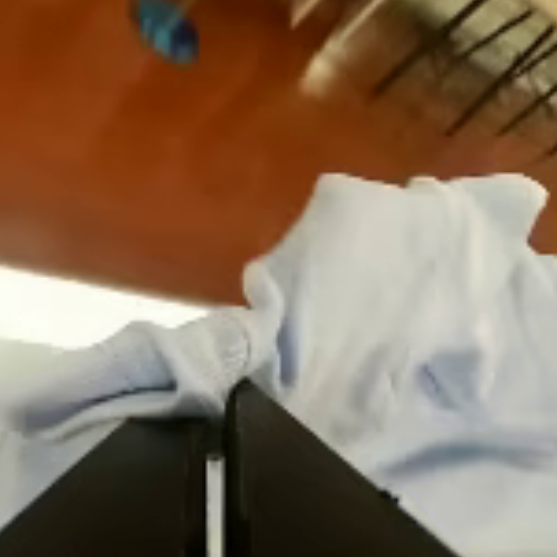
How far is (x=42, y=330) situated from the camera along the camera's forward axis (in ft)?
2.371

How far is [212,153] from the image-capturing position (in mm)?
2386

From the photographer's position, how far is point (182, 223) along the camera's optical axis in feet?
7.041

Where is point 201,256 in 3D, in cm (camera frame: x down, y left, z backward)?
(-5.3, 18.7, -213.4)

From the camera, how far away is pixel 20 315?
71.4cm

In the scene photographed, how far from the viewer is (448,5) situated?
344.3 cm

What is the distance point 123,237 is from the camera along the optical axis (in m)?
1.981

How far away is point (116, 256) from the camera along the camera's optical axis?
76.28 inches

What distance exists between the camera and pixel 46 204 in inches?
73.71

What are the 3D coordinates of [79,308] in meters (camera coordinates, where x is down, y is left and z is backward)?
(0.026, 0.172, -0.760)

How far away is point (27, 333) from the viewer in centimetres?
71.1

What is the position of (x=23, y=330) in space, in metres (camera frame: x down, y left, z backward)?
(0.042, 0.206, -0.710)
